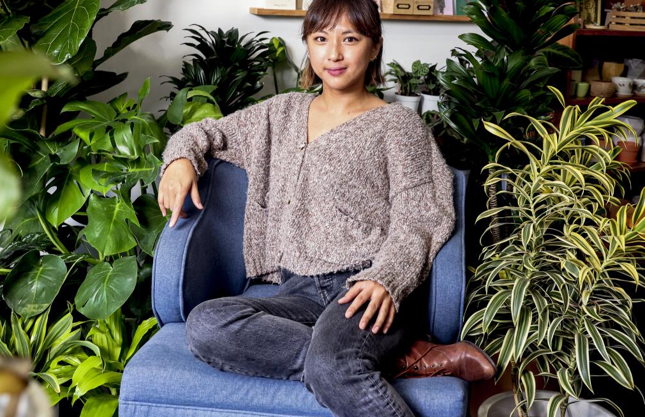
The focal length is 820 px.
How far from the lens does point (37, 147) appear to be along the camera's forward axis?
252cm

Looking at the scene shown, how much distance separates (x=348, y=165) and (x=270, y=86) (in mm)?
1244

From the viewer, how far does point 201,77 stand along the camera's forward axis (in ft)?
9.77

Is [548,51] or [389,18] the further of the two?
[389,18]

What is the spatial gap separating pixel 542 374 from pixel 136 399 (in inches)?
37.6

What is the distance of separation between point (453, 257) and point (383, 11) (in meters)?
1.73

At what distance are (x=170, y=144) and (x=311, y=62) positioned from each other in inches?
17.6

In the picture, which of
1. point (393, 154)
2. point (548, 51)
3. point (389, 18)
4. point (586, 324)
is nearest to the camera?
point (586, 324)

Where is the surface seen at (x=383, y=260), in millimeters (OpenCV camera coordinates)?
(152, 127, 2014)

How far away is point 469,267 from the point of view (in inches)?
87.4

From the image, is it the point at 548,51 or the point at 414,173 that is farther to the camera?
the point at 548,51

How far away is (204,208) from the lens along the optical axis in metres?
2.25

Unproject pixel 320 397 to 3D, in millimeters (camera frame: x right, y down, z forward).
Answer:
(-3, 428, 1866)

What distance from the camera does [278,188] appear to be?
2.32 meters

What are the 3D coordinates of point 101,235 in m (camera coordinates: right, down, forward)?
(-0.61, 0.08, 2.36)

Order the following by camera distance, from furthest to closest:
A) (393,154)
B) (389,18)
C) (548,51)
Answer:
(389,18)
(548,51)
(393,154)

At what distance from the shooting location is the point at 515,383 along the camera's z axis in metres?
1.96

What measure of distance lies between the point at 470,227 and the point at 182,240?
803 mm

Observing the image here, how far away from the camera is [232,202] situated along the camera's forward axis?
7.70ft

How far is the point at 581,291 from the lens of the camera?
1.85 meters

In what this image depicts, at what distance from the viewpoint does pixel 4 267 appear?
8.93ft

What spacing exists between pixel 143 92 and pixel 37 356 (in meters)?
0.85
